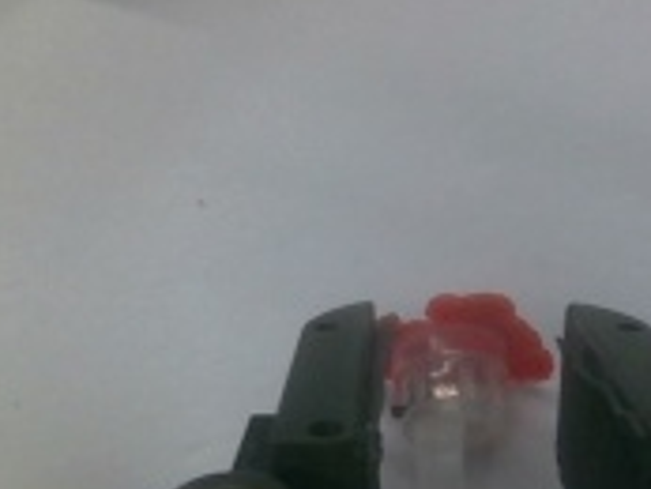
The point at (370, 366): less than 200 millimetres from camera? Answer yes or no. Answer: Yes.
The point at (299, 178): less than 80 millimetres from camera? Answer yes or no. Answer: No.
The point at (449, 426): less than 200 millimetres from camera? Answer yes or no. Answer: Yes.
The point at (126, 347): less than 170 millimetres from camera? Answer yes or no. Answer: Yes.
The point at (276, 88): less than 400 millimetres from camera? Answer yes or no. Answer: Yes.
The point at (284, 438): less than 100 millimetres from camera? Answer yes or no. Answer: Yes.
